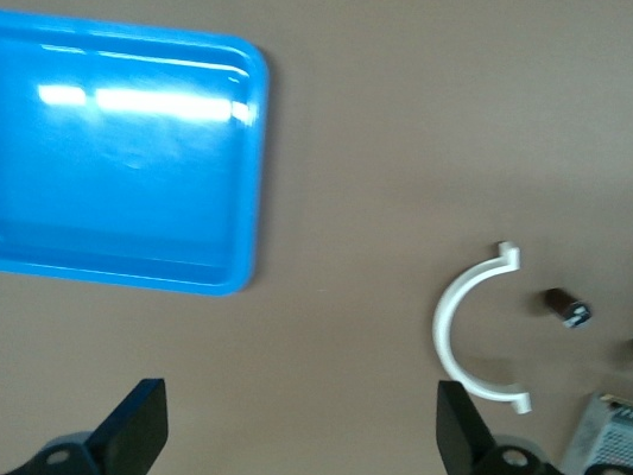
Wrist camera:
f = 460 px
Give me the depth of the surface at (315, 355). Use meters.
Approximately 0.537 meters
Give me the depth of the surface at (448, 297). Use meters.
Approximately 0.500 meters
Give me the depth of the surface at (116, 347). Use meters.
Approximately 0.545 meters
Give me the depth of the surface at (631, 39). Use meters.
Approximately 0.450 meters
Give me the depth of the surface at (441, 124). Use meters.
Approximately 0.475 meters
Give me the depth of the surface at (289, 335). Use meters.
Approximately 0.533 meters
